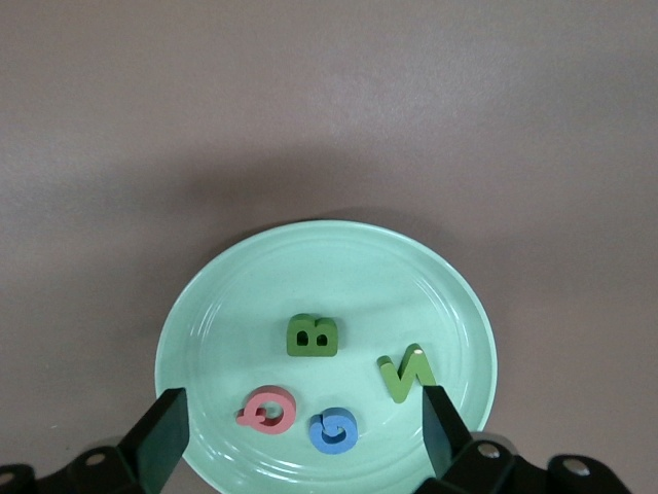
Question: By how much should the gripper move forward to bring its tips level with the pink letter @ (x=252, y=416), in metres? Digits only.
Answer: 0.082

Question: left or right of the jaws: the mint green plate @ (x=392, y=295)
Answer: right

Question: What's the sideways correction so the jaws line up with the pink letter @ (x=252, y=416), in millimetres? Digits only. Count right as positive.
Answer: -38

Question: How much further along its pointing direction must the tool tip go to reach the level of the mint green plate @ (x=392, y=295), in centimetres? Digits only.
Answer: 7.9

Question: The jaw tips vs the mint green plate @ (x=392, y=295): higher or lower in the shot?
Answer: lower

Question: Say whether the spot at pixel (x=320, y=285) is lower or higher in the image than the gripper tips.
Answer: higher

